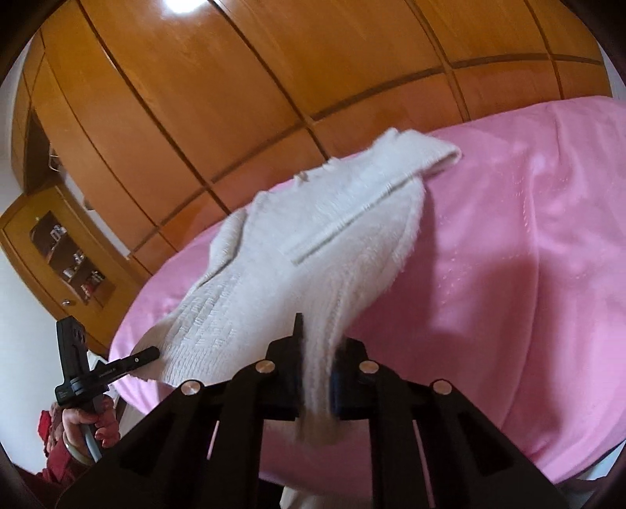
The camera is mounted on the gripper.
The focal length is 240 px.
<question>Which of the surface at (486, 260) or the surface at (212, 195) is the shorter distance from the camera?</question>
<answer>The surface at (486, 260).</answer>
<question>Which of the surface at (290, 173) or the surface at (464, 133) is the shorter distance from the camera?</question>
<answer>The surface at (464, 133).</answer>
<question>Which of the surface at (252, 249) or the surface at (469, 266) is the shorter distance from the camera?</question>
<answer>The surface at (469, 266).</answer>
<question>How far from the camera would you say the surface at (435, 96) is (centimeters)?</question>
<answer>42.3 centimetres.</answer>
